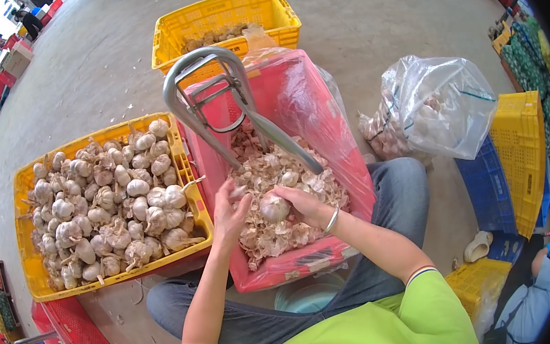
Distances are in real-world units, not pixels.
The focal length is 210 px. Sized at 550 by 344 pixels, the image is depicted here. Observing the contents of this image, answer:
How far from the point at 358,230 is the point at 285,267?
225 mm

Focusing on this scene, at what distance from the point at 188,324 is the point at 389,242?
1.259 feet

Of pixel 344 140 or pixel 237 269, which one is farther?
pixel 344 140

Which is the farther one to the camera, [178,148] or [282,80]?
[282,80]

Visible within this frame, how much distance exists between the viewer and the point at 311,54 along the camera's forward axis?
0.97 meters

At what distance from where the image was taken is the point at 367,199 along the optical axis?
533 millimetres

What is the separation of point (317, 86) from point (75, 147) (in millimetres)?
708

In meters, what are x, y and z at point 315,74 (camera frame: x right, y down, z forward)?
(0.129, -0.295, 0.593)

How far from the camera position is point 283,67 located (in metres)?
0.63

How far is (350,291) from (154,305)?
426 mm

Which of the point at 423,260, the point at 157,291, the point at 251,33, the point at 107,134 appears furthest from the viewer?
the point at 251,33

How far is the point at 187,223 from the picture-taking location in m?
0.49

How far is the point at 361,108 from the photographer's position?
923 mm

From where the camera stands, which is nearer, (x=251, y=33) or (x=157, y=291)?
(x=157, y=291)

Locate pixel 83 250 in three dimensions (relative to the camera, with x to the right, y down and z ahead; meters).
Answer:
(-0.413, 0.174, 0.301)

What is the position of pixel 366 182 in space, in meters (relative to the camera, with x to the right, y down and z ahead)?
(0.238, 0.026, 0.519)

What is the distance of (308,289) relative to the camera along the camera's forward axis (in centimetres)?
57.4

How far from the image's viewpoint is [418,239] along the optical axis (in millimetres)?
339

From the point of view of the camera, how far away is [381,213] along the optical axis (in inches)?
15.39

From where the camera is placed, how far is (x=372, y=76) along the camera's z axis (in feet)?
3.21

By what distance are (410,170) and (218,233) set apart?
1.240 feet

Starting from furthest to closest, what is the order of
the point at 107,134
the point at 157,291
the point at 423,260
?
the point at 107,134
the point at 157,291
the point at 423,260

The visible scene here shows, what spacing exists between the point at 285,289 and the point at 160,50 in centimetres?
106.8
